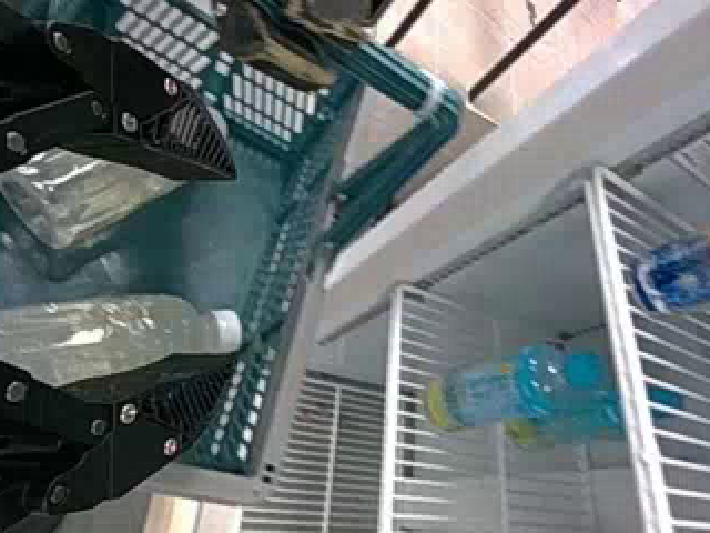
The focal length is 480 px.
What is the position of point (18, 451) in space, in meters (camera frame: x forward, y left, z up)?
(0.108, 0.071, -0.040)

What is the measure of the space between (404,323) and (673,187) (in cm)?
32.8

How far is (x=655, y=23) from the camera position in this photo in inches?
11.42

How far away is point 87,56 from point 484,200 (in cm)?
37.6

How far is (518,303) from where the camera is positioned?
621mm

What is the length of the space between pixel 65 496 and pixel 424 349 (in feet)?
1.721

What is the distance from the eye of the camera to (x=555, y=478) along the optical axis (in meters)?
0.642

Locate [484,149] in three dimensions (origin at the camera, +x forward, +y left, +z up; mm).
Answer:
(415, -114, 102)

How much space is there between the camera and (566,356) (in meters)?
0.435

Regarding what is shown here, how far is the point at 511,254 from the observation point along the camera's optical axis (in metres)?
0.517

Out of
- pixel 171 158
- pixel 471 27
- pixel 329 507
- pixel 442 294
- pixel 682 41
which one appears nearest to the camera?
pixel 171 158

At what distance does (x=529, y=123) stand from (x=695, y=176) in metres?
0.156

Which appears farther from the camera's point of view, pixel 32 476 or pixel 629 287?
pixel 629 287

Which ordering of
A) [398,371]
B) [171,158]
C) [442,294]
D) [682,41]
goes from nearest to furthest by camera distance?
[171,158] → [682,41] → [398,371] → [442,294]

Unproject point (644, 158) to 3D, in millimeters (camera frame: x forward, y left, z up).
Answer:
(372, -235, 88)

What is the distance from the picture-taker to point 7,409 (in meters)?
0.096

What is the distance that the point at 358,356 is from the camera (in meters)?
0.879

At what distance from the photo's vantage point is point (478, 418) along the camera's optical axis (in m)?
0.493

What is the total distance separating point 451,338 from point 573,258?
0.195 meters

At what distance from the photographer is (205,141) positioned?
0.527ft

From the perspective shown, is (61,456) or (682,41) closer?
(61,456)

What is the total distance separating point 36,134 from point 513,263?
19.36 inches
